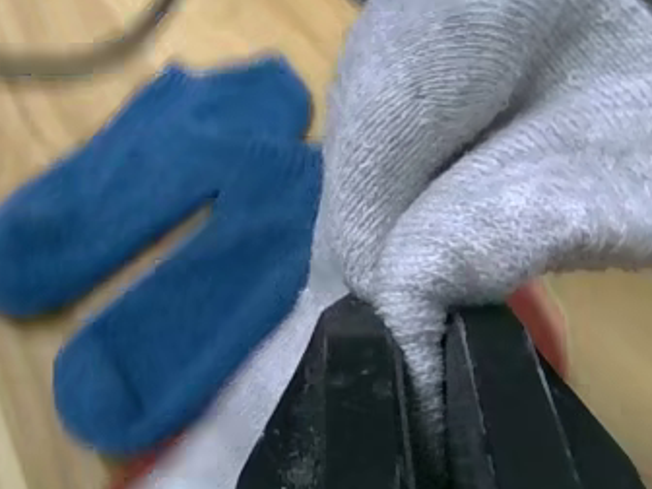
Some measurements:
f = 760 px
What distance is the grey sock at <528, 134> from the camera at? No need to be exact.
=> 9 centimeters
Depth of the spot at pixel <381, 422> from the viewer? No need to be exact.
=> 7 centimeters
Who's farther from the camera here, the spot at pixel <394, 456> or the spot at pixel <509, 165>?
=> the spot at pixel <509, 165>
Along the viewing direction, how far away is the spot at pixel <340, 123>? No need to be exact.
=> 10 centimeters
